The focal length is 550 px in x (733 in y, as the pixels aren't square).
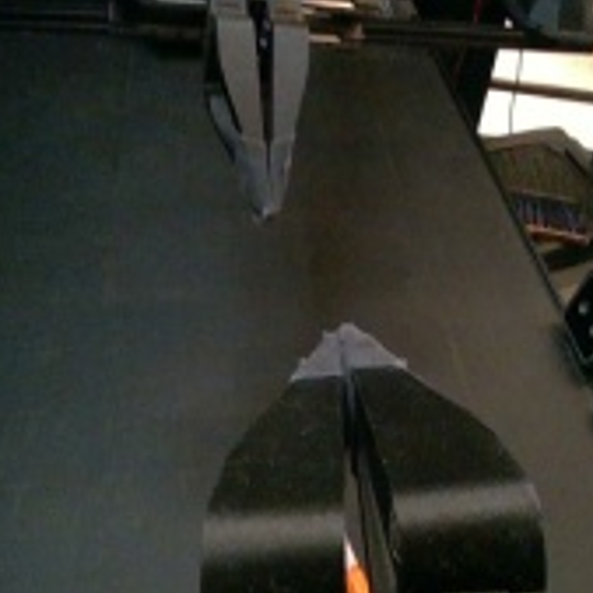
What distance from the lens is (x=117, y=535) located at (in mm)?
344

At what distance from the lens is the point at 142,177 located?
0.536 metres

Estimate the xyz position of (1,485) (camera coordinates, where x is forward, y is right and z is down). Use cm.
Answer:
(35.5, -18.4, 8.9)

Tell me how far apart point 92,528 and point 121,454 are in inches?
1.60

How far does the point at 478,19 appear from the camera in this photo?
973 mm

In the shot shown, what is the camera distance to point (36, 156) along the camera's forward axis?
540 millimetres

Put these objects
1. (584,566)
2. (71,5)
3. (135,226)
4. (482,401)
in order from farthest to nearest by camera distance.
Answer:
(71,5), (135,226), (482,401), (584,566)

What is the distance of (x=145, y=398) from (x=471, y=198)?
0.360 m

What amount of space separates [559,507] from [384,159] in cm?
32.0

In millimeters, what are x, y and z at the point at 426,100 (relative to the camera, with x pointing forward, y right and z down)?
(671, 162, -184)

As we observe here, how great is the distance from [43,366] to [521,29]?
0.730 meters

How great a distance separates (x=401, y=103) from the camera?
0.659 metres

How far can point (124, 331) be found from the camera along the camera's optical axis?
0.431 m

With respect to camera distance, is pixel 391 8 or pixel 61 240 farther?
pixel 391 8

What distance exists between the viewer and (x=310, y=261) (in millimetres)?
491

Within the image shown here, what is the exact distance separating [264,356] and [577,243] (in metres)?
0.608

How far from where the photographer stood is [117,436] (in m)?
0.381

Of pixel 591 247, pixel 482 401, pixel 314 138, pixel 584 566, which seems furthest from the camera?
pixel 591 247

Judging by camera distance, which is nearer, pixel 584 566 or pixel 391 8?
pixel 584 566

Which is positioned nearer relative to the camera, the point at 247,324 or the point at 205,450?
the point at 205,450

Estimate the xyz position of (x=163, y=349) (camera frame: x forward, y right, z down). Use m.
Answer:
(0.425, -0.101, 0.030)

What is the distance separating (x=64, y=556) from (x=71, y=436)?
64 mm

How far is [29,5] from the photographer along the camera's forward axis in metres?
0.684
